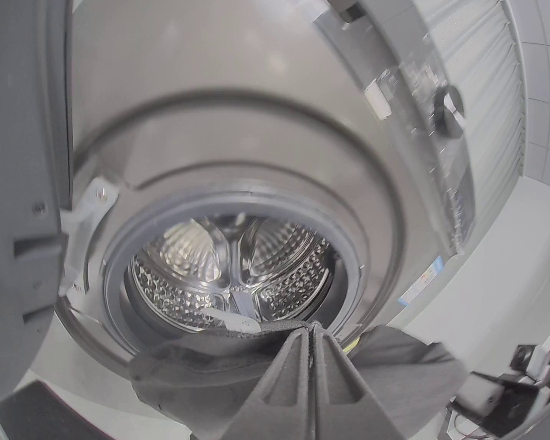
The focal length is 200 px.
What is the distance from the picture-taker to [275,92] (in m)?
0.12

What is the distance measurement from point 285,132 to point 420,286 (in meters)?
0.37

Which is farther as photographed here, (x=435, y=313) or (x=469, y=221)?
(x=435, y=313)

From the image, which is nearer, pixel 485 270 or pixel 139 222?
pixel 139 222

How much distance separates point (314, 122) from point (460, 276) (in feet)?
8.41

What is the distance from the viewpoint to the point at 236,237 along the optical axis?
503 millimetres

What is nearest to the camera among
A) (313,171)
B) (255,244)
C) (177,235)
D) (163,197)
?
(163,197)

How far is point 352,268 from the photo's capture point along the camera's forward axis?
22.8 centimetres

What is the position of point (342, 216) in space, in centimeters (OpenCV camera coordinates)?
(6.8, -0.3, 19.5)

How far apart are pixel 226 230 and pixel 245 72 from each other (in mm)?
409

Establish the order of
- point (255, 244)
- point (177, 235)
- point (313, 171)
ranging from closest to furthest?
point (313, 171), point (177, 235), point (255, 244)

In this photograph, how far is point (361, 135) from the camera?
150 millimetres

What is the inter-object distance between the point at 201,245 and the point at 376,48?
1.639 feet

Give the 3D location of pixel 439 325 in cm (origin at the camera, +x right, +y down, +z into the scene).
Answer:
(179.8, 120.3, 157.8)

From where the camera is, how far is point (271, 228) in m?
0.53

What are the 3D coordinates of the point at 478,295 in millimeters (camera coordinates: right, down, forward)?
(2123, 816, 1350)

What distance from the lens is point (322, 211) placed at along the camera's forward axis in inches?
7.23

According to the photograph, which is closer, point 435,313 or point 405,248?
point 405,248

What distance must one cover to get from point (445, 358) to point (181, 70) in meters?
0.24

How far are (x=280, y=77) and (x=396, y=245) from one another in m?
0.23

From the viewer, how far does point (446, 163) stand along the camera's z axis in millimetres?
174

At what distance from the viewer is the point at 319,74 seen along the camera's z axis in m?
0.12

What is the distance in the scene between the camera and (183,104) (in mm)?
119
